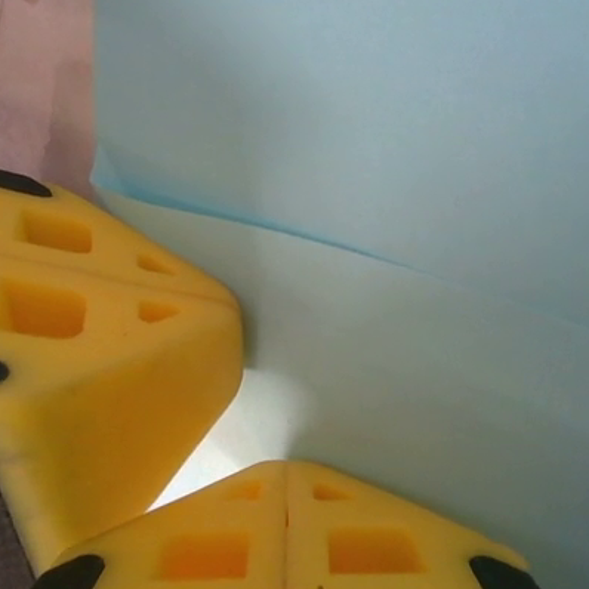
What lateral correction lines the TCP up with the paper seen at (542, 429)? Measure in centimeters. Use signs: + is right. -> 2.9
